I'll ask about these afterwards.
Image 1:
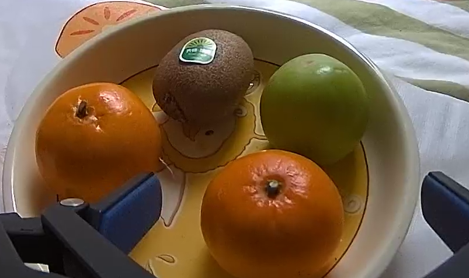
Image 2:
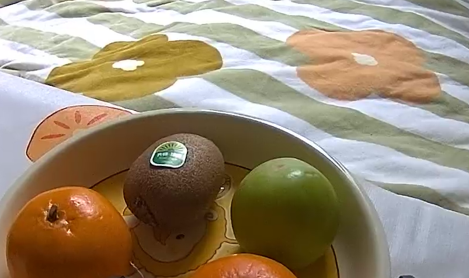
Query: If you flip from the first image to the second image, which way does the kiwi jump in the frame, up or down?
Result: down
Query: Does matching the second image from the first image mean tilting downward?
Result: no
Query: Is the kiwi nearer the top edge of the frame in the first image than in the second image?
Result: yes
